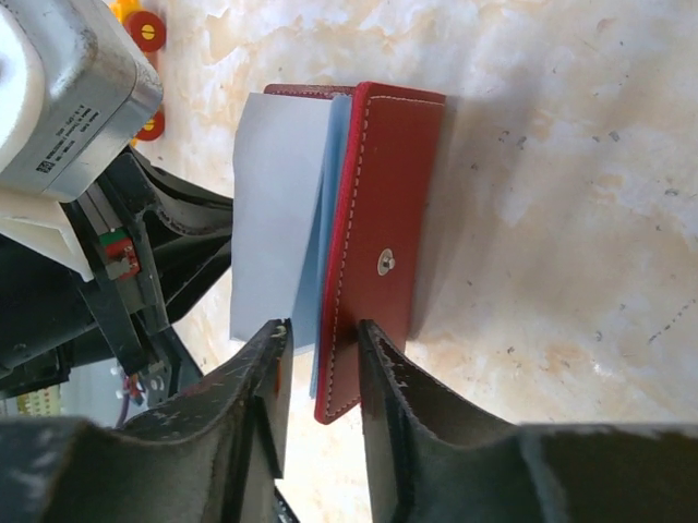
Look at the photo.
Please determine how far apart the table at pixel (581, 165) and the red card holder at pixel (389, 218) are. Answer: ~61mm
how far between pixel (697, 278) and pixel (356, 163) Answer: ~97mm
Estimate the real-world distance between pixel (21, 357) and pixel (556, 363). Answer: ~185mm
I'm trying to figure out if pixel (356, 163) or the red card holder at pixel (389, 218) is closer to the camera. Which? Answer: pixel (356, 163)
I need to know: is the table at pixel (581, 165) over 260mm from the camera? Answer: no
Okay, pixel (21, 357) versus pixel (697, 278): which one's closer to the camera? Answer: pixel (697, 278)
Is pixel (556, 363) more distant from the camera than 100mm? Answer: yes
